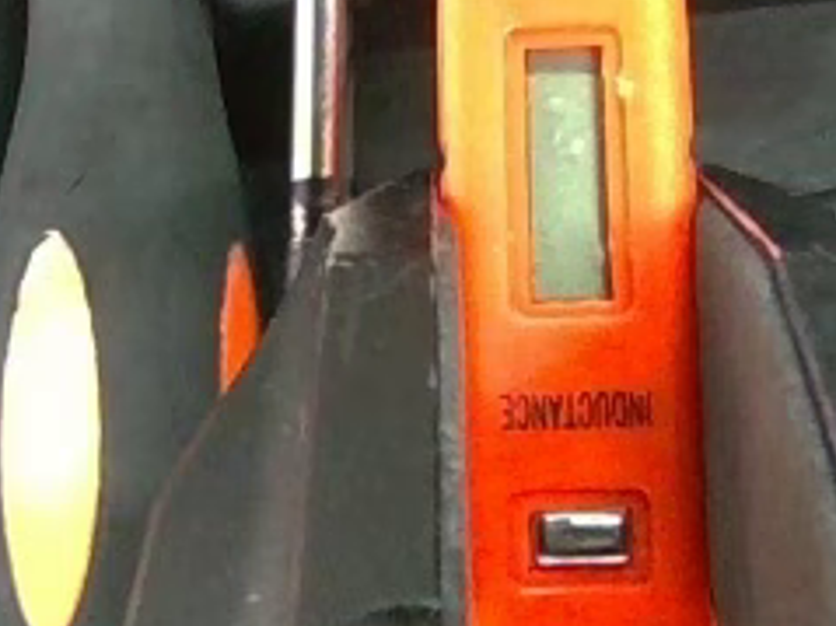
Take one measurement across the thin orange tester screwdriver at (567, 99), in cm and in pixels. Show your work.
True span: about 1.7 cm
Edge pixels: (441, 105), (689, 95)
Apparent span = sqrt((689 - 441)^2 + (105 - 95)^2) = 248 px
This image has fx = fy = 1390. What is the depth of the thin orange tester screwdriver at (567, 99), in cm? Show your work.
Distance = focal length * true span / apparent span = 1390 * 1.7 / 248 = 9.5 cm
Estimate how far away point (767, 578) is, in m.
0.071
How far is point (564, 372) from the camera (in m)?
0.087
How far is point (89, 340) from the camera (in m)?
0.109
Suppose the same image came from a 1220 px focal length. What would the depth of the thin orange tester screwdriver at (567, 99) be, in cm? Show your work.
Distance = focal length * true span / apparent span = 1220 * 1.7 / 248 = 8.4 cm
